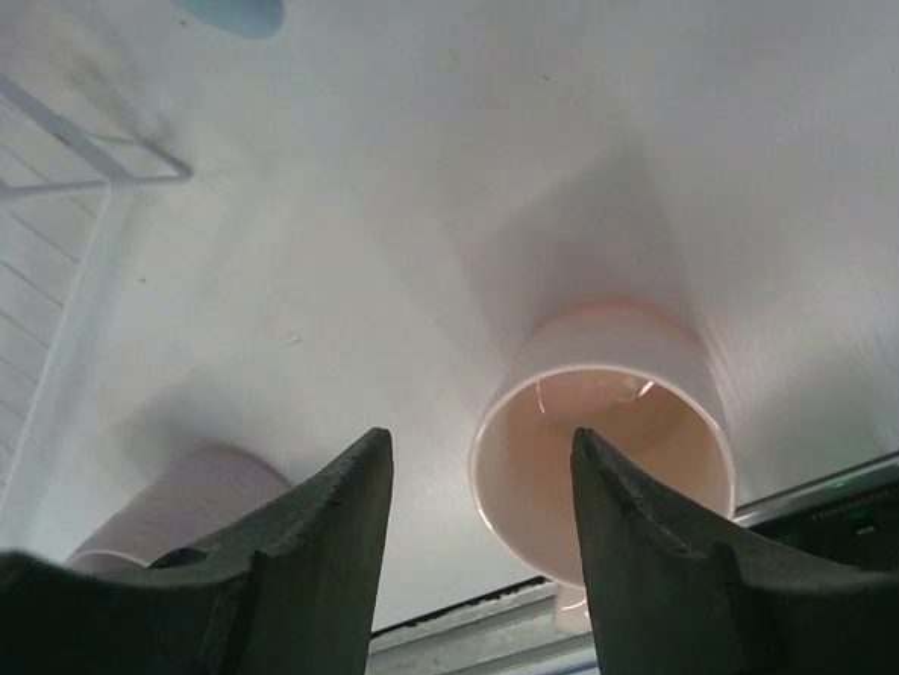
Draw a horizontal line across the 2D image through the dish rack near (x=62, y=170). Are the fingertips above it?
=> no
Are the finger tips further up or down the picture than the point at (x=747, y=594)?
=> up
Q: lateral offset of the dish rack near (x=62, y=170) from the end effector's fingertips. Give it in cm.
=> 21.8 cm to the left
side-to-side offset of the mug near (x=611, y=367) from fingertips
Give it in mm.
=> 38 mm to the right
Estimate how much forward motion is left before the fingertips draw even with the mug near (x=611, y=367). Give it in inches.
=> 1.1 in
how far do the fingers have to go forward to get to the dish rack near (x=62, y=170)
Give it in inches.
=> 7.4 in
